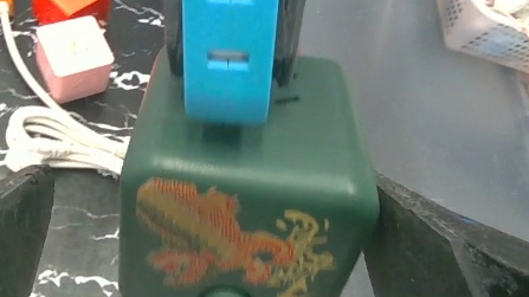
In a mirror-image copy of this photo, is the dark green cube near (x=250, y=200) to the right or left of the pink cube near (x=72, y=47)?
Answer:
left
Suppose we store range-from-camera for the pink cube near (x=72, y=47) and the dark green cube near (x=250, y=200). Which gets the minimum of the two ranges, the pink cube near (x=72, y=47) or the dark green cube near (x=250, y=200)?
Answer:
the dark green cube
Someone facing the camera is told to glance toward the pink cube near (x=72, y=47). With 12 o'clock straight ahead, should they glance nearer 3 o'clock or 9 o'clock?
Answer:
3 o'clock
